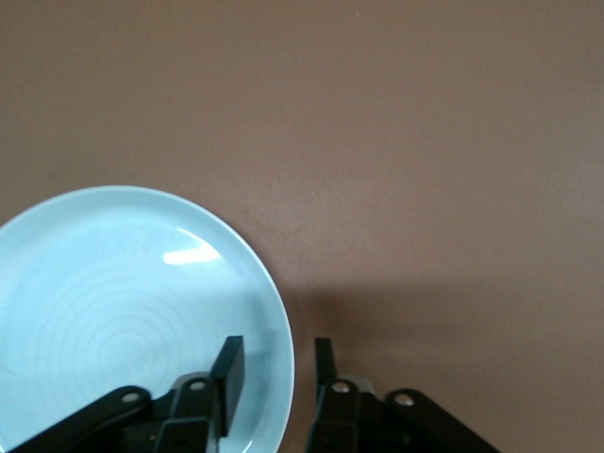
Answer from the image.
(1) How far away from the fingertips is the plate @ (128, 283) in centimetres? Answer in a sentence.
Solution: The straight-line distance between the gripper tips and the plate is 10cm.
